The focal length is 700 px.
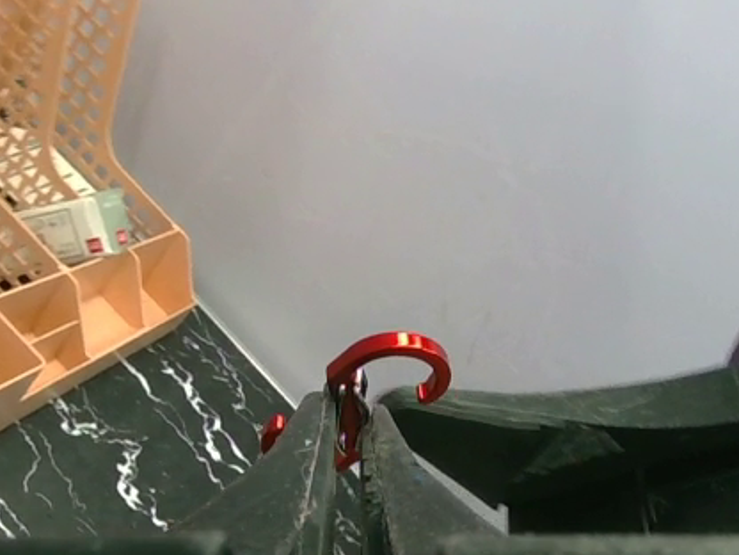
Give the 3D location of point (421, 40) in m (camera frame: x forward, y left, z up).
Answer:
(0.676, -0.049, 0.223)

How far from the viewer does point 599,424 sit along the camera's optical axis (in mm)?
206

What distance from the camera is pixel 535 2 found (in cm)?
63.2

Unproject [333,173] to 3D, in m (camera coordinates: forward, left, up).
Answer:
(0.743, 0.038, 0.108)

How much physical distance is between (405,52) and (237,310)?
349 millimetres

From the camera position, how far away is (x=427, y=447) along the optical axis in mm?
215

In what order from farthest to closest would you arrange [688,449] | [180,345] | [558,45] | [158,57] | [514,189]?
[158,57], [180,345], [514,189], [558,45], [688,449]

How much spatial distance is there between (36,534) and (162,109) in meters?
0.49

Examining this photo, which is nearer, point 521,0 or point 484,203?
point 521,0

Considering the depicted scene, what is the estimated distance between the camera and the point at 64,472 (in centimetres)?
53.1

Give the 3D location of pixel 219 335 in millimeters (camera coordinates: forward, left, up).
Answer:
(774, 168, -65)

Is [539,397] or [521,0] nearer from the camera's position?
[539,397]

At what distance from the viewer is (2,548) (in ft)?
0.11

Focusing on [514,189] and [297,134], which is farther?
[297,134]

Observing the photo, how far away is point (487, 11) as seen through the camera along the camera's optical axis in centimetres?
64.9

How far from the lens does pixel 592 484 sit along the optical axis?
224 mm

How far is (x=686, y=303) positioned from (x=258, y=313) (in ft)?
1.50

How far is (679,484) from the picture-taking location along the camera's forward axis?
210mm

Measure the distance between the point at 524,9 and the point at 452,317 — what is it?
0.982 feet

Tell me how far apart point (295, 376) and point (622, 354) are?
36.4 centimetres

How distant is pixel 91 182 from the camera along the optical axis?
0.72m

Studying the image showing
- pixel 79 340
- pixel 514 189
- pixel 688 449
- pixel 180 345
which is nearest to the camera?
pixel 688 449

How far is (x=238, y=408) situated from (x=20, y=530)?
0.884 ft
